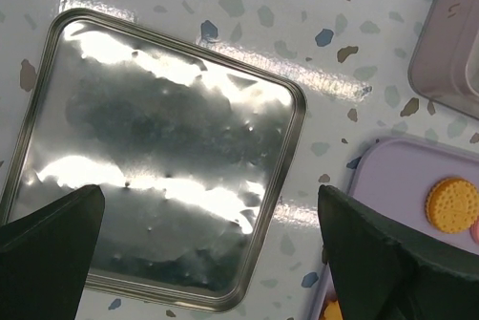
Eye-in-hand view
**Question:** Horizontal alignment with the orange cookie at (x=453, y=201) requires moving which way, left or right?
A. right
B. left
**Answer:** A.

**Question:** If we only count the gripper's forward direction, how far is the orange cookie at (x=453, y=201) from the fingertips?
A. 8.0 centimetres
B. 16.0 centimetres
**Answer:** A.

